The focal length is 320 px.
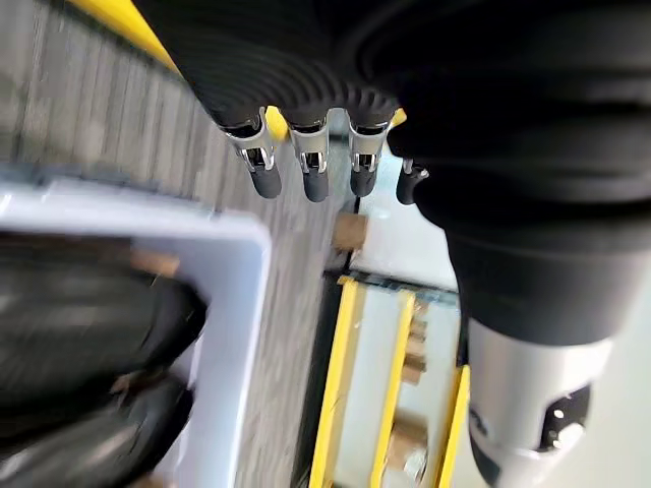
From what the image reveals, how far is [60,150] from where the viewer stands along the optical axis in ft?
1.76

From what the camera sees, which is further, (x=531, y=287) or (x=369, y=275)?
(x=369, y=275)

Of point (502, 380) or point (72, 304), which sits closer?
point (502, 380)

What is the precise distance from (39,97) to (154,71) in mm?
229

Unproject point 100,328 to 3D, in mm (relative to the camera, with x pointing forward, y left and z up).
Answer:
(283, 205, -59)

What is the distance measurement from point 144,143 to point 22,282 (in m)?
0.55

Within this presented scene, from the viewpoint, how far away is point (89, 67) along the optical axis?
1.788ft

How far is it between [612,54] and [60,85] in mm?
720

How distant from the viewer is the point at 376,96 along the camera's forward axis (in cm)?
8.4

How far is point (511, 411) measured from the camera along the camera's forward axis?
0.07m

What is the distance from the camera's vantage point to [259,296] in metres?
0.43

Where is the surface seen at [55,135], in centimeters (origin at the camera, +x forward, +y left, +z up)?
(52.3, 45.4, 20.8)

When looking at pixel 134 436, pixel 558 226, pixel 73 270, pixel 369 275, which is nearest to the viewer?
pixel 558 226

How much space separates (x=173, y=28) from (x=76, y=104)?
0.66 metres

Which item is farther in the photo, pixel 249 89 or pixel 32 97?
pixel 32 97

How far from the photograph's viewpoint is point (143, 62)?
63.2cm

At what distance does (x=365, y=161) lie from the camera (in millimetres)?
164

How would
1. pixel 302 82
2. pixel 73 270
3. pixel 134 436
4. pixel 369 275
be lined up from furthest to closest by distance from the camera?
pixel 369 275
pixel 134 436
pixel 73 270
pixel 302 82

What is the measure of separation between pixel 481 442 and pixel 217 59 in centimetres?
10.7

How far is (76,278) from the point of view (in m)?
0.25

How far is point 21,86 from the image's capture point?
468mm

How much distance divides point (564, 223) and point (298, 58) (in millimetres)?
60

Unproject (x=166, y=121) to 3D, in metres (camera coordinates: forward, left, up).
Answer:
(0.705, 0.365, 0.311)
